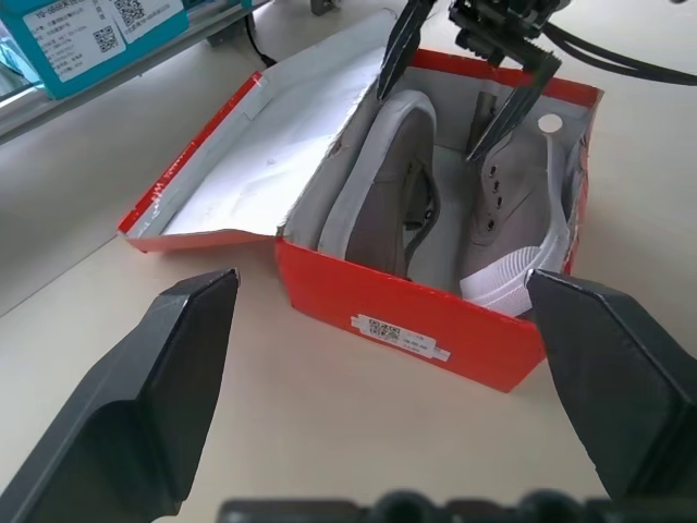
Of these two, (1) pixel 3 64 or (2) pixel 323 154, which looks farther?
(1) pixel 3 64

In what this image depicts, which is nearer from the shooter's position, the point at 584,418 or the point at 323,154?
the point at 584,418

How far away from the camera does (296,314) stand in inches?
11.30

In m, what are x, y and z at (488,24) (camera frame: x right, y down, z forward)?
(0.078, -0.133, 0.237)

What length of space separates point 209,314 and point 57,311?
283 mm

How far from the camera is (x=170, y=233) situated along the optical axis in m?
0.277

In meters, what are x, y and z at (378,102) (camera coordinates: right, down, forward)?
(0.020, -0.106, 0.285)

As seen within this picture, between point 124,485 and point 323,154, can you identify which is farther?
point 323,154

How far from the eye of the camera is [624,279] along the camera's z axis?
0.959ft

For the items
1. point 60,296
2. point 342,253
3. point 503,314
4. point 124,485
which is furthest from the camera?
point 60,296

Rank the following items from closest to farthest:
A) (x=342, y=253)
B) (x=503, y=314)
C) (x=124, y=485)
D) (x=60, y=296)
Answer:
(x=124, y=485) < (x=503, y=314) < (x=342, y=253) < (x=60, y=296)

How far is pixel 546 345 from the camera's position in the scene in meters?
0.096

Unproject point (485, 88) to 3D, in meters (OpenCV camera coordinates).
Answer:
(0.098, -0.124, 0.305)

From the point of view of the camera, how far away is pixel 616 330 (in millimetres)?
71

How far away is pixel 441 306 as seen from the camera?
0.208 meters

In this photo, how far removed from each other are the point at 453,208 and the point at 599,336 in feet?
0.832

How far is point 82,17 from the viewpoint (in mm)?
308

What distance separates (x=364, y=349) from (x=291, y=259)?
8.0 cm

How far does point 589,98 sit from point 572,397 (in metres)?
0.253

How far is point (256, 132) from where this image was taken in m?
0.330

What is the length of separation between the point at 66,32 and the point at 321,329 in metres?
0.282

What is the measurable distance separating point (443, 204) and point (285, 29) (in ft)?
1.006

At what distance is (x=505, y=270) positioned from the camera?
0.692 feet
